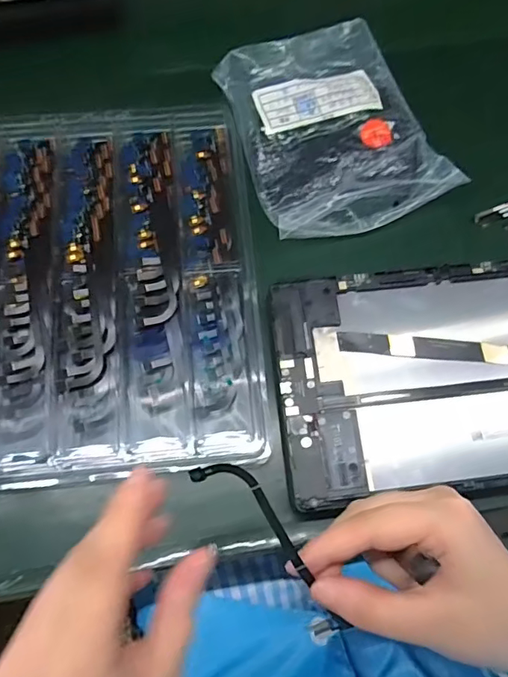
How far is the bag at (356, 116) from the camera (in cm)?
37.9
